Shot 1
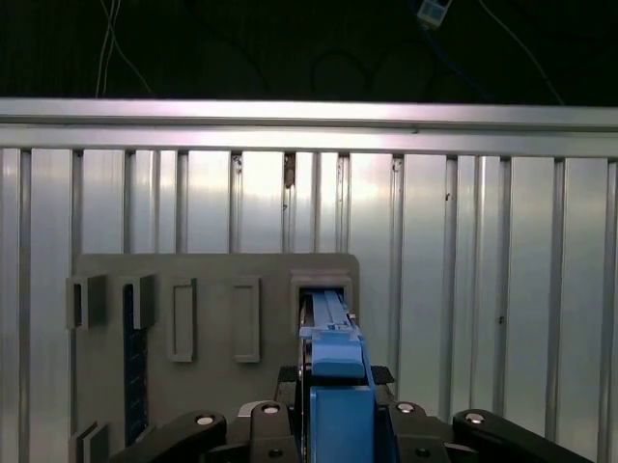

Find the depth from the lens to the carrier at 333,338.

Approximately 14.0 centimeters.

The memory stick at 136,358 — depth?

Somewhere near 26.3 centimeters.

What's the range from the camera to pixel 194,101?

Pixel 194,101 sits about 28.4 centimeters away.

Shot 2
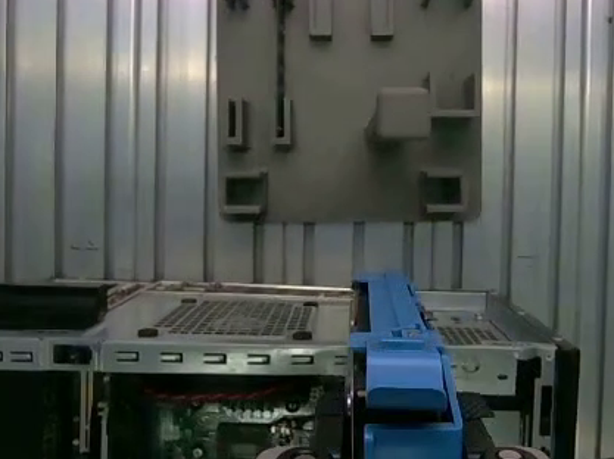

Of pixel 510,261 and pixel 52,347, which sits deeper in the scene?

I'd go with pixel 510,261.

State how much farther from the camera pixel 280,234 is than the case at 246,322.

Pixel 280,234 is 12.7 centimeters farther back.

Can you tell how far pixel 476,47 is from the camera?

It's 44.5 centimeters away.

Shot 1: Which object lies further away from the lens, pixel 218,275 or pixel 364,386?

I'd go with pixel 218,275.

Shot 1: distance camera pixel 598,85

108.4 centimeters, roughly.

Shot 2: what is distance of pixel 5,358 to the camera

It's about 31.1 centimeters away.

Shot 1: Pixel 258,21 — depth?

Looks like 109.2 centimeters.

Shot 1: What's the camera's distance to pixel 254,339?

Its depth is about 26.8 centimeters.

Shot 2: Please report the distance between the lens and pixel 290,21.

Maybe 45.1 centimeters.

